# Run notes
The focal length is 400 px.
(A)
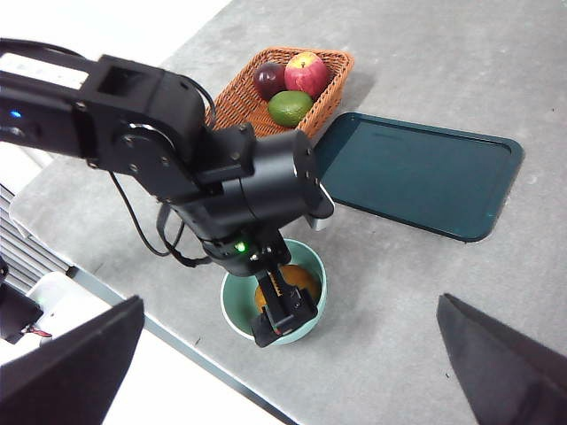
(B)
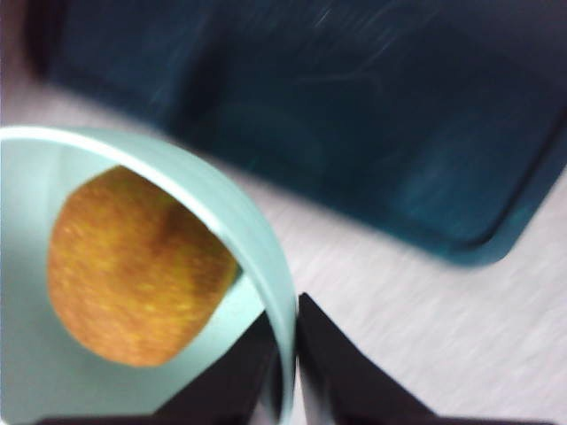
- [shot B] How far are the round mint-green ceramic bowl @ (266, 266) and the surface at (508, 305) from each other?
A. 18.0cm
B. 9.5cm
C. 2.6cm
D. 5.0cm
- A
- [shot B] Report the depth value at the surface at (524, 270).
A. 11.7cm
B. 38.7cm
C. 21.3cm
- C
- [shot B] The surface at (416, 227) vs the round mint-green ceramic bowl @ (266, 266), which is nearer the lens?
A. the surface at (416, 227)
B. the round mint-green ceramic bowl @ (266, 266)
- B
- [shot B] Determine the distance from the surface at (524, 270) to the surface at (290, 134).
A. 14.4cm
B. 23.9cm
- A
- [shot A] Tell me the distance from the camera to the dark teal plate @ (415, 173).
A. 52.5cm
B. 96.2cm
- A
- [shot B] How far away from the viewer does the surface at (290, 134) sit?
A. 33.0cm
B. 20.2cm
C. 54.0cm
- B
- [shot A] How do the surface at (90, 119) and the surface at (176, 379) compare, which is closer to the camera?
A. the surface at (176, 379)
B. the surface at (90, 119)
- B
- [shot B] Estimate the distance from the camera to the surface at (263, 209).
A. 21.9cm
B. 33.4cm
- A
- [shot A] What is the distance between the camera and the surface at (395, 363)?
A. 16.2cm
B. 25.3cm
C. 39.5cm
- C
